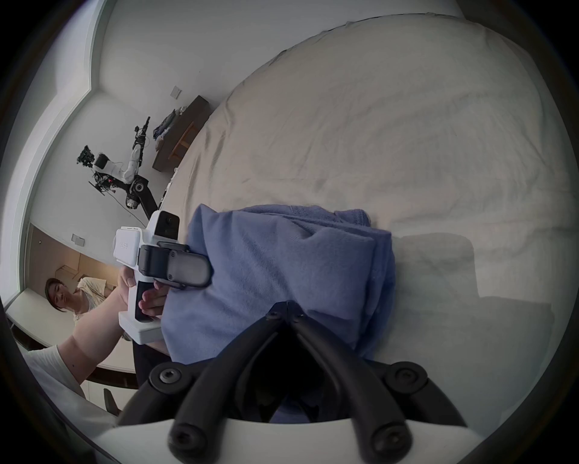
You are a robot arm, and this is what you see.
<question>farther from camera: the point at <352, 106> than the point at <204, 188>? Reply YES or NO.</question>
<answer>NO</answer>
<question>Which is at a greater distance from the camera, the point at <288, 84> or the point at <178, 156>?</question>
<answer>point at <178, 156></answer>
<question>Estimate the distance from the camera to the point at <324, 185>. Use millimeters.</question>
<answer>147</answer>
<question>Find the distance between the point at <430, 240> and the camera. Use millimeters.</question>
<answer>82</answer>
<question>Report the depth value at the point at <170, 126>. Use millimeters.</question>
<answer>1234</answer>
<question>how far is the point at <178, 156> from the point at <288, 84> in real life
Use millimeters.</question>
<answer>1600</answer>
